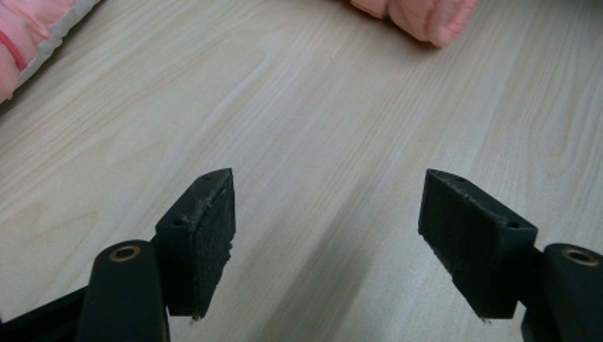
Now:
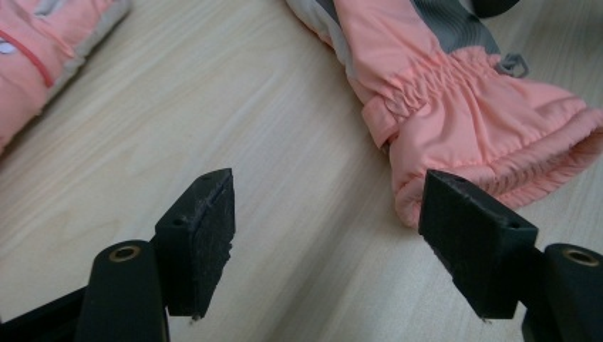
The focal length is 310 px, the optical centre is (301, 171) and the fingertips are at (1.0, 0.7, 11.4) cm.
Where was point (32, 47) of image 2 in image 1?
[2, 25]
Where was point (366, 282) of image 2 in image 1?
[361, 278]
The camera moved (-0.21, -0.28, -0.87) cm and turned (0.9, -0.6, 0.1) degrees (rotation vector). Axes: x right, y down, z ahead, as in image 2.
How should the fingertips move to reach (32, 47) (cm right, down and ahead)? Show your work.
In image 1: (2, 25)
Lens distortion: small
With the camera's turn undone = (2, 25) rotated by (-0.9, 0.6, -0.1) degrees = (10, 33)
Shift in x = 10 - 32 = -22 px
Pixels from centre = 10 - 301 = -291 px
Depth = (focal length * move right - pixels from centre * move ahead) / shift = (310 * (-0.21) - (-291) * (-0.87)) / (-22) = (-65.1 - 253.17) / (-22) = -318.27 / (-22) = 14.5 cm
Right of the camera = (x - centre x) * depth / focal length = (32 - 301) * 14.5 / 310 = -12.6 cm
Down from the camera = (y - centre y) * depth / focal length = (47 - 171) * 14.5 / 310 = -5.8 cm
From the fingertips = (right, down, depth) - fingertips = (-12.6, -5.8, 14.5) - (1.0, 0.7, 11.4) = (-13.6, -6.5, 3.1) cm
Between the fingers? no
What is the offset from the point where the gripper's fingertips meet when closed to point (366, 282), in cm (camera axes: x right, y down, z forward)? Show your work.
In image 1: (361, 278)
Lens distortion: small
With the camera's turn undone = (361, 278) rotated by (-0.9, 0.6, -0.1) degrees = (365, 284)
Shift in y = 284 - 282 = 2 px, too small to triangulate
Depth by eye ~ 13.5 cm
Right of the camera = (x - centre x) * depth / focal length = (366 - 301) * 13.5 / 310 = 2.8 cm
Down from the camera = (y - centre y) * depth / focal length = (282 - 171) * 13.5 / 310 = 4.8 cm
From the fingertips = (right, down, depth) - fingertips = (2.8, 4.8, 13.5) - (1.0, 0.7, 11.4) = (1.8, 4.1, 2.1) cm
Between the fingers? no
